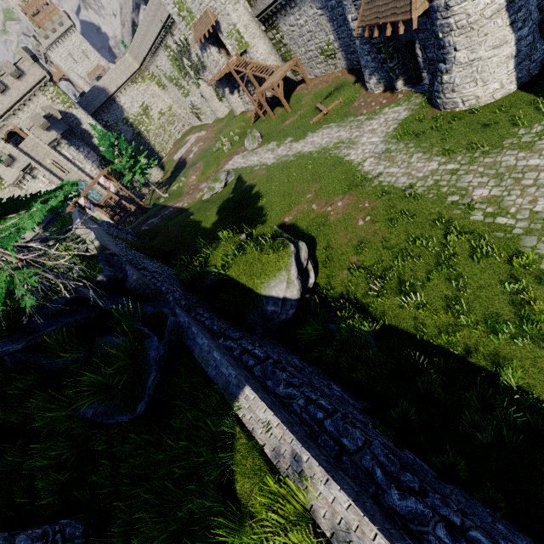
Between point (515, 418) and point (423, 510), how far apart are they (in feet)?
14.3

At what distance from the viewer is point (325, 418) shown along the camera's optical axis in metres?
5.34

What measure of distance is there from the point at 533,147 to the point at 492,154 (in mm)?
1206

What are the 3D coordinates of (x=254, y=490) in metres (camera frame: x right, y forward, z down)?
(-0.27, 4.29, 3.43)

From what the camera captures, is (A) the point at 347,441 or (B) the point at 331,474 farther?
(A) the point at 347,441

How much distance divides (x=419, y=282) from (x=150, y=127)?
62.7m

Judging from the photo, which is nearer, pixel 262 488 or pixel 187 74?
pixel 262 488

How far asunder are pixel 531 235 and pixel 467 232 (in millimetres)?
1720

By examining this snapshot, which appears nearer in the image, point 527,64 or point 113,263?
point 113,263

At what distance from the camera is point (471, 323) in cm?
809

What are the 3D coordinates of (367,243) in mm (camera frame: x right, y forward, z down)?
(4315, 12273, -1285)

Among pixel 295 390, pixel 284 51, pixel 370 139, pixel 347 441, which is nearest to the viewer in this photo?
pixel 347 441

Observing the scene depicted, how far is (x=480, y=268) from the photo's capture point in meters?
8.83

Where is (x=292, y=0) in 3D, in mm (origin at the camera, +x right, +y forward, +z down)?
(1828, 23875, -23838)

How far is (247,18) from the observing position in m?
27.9

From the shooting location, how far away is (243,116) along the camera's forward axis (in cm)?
3781

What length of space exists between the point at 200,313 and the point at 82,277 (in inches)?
168

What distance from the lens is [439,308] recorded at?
8.88 m

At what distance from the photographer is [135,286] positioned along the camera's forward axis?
9305 mm

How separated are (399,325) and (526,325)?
3195 mm

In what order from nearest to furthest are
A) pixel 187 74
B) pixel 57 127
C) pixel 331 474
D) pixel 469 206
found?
pixel 331 474, pixel 469 206, pixel 57 127, pixel 187 74

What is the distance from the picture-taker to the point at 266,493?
13.0 ft

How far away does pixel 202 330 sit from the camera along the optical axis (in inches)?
314
